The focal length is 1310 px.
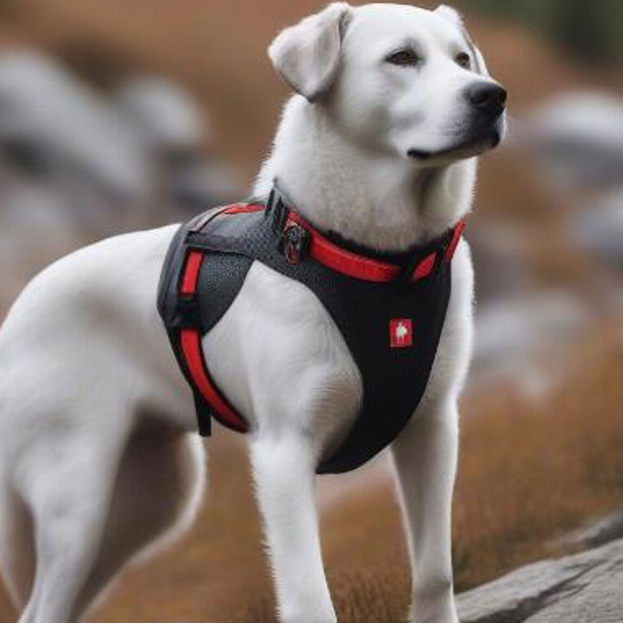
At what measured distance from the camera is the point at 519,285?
23628 millimetres

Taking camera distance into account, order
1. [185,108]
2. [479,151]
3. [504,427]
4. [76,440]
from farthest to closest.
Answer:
[185,108] > [504,427] > [76,440] > [479,151]

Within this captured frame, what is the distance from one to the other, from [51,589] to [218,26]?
80.9 feet

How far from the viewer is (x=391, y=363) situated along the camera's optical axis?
4.01m

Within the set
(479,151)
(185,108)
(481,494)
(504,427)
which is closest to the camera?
(479,151)

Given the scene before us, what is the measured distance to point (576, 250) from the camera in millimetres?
25540

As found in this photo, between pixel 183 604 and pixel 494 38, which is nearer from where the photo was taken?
pixel 183 604

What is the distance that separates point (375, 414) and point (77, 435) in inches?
48.5

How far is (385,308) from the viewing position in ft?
13.2

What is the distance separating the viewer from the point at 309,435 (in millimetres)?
3997

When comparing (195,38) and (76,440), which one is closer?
(76,440)

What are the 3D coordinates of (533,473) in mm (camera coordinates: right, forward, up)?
(1139, 6759, -829)

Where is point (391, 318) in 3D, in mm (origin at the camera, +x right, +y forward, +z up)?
(245, 4011, -20)

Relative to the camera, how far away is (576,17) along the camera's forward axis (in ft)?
115

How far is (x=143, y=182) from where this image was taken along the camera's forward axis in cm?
2072

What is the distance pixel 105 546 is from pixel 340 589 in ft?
3.22

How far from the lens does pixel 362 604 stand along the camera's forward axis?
503cm

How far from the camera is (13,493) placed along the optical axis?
5.02m

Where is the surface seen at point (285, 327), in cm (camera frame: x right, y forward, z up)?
(-8, 401, -5)

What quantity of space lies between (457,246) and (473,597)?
166cm

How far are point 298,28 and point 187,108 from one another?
1917cm

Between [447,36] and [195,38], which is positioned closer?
[447,36]

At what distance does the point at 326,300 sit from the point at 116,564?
174 centimetres
